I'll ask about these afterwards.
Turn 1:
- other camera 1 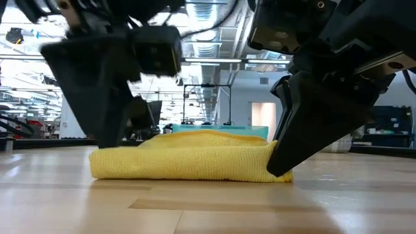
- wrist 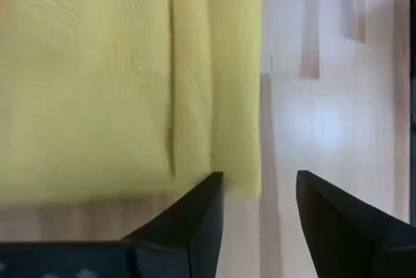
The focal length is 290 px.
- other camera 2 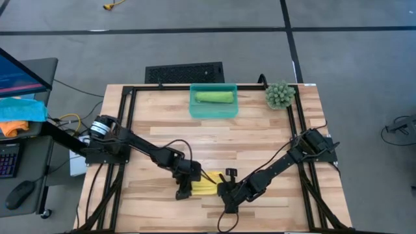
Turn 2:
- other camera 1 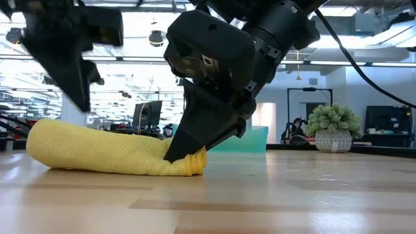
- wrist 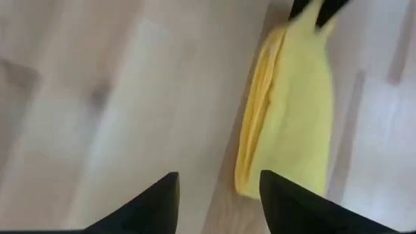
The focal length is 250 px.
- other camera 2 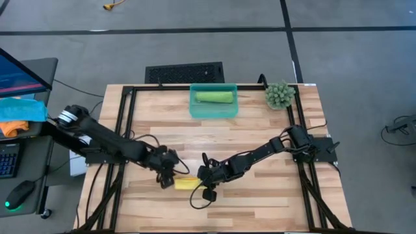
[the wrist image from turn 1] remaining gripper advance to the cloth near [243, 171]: 0.5 inches
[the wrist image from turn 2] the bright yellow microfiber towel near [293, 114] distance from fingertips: 3.9 inches
